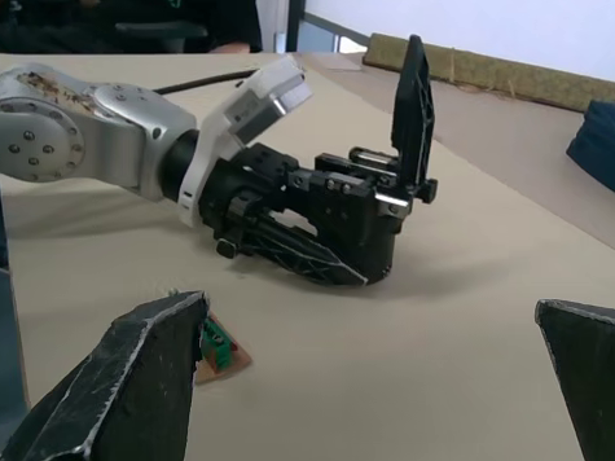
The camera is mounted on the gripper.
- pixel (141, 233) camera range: 32.4 cm
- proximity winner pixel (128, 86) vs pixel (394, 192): Pixel (394, 192)
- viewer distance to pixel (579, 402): 8.4 cm
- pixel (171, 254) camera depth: 30.8 cm
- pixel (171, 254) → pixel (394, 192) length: 13.6 cm
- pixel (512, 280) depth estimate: 32.0 cm
